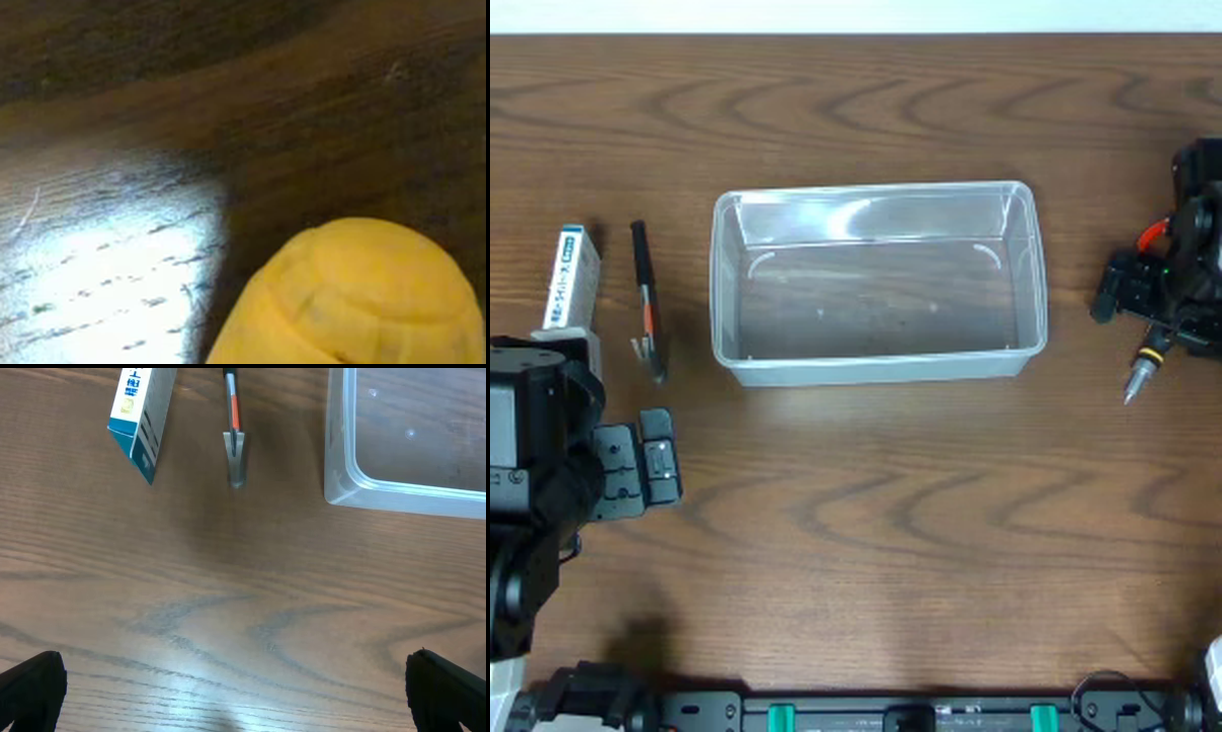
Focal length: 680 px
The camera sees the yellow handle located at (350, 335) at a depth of 0.06 m.
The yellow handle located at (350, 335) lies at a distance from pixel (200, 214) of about 0.03 m.
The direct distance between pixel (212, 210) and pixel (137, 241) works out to 0.01 m.
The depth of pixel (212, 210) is 0.09 m.
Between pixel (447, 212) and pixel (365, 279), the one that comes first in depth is pixel (365, 279).
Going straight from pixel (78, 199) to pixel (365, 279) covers 0.04 m.
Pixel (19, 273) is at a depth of 0.09 m.
